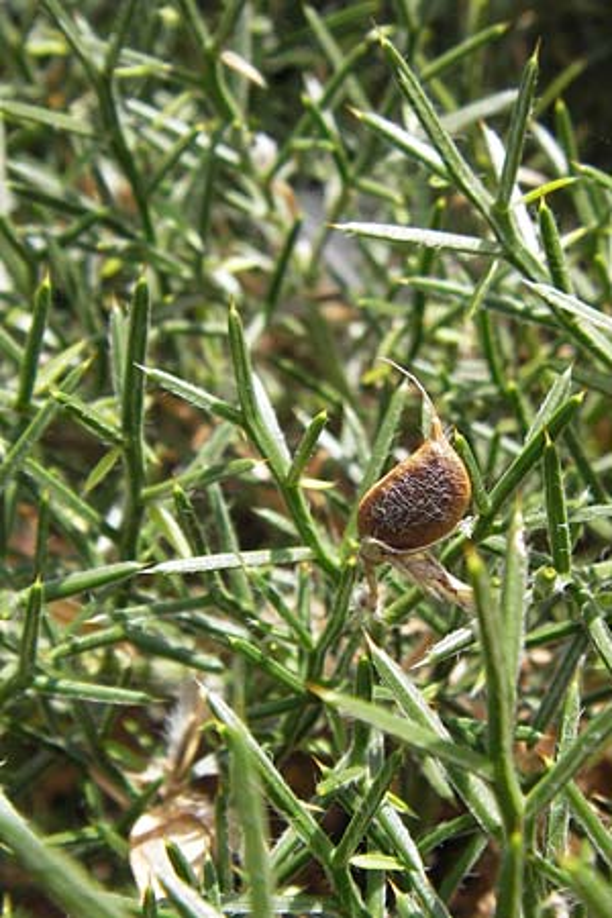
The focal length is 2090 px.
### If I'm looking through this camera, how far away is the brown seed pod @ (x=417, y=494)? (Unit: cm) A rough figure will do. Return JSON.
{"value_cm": 19}

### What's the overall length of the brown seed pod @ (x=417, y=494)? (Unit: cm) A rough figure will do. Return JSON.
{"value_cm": 1}

